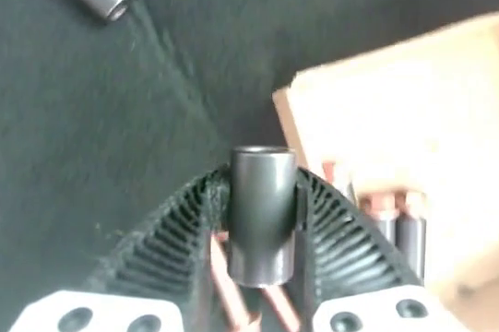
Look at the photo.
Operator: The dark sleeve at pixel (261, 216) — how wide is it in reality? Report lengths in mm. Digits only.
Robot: 20
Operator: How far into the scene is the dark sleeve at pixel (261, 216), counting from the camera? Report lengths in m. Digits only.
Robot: 0.119
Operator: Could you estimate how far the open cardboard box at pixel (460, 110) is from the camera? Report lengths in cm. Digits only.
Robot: 27.7
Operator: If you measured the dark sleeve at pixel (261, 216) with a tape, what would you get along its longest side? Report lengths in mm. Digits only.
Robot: 41
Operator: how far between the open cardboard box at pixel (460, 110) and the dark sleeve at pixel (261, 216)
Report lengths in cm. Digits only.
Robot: 20.6
